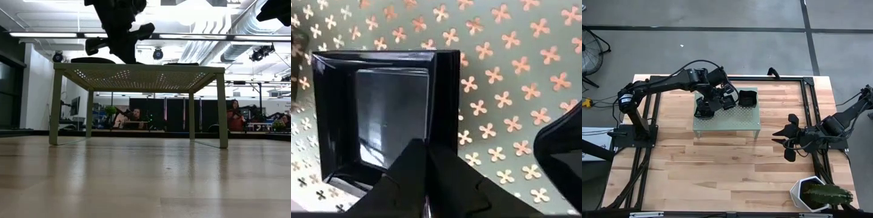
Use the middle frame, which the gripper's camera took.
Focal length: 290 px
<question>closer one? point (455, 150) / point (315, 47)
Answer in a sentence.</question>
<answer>Comparing how far point (455, 150) and point (315, 47) are from the camera, the nearer is point (455, 150).</answer>
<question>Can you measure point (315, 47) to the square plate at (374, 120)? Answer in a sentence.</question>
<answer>In the real scene, point (315, 47) and the square plate at (374, 120) are separated by 6.7 cm, point to point.</answer>
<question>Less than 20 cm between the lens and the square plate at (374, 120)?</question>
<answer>yep</answer>
